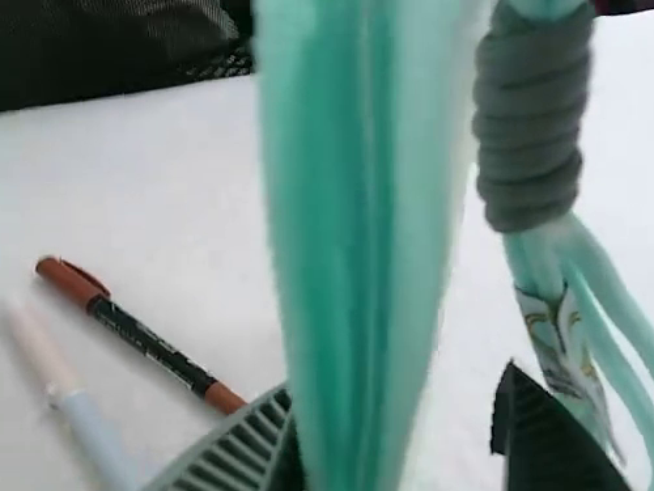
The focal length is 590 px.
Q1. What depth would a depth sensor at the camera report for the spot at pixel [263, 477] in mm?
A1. 95

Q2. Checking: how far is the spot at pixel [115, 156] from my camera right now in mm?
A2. 424

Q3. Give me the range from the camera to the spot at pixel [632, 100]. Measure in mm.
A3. 437

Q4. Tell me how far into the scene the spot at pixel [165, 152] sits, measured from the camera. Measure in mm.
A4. 424

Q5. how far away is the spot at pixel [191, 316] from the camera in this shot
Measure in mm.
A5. 316

